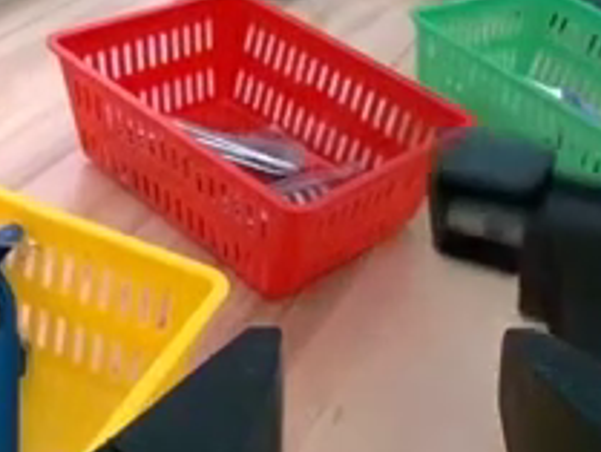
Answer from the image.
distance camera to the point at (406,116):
407 mm.
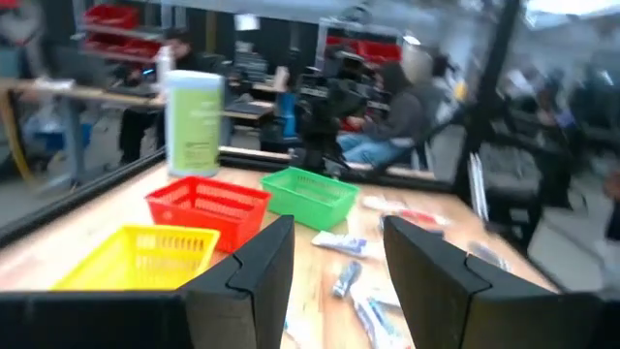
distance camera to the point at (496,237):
566 mm.
